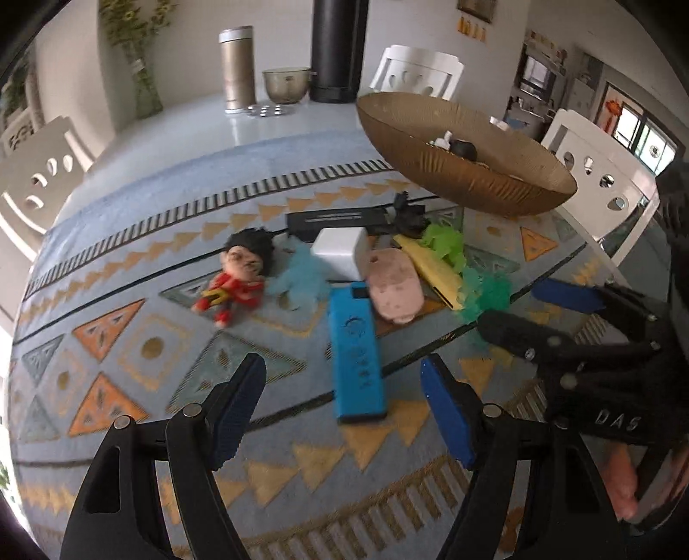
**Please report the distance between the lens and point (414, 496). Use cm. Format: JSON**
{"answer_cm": 9.6}

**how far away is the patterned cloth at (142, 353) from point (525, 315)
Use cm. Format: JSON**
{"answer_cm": 26.8}

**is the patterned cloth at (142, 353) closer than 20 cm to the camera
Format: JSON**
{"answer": true}

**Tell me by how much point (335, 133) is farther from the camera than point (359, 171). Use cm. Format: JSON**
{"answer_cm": 7.0}

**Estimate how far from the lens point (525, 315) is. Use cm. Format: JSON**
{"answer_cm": 16.5}

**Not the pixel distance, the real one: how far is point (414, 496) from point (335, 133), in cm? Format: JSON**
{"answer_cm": 40.6}

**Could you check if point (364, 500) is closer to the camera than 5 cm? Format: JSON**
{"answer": false}

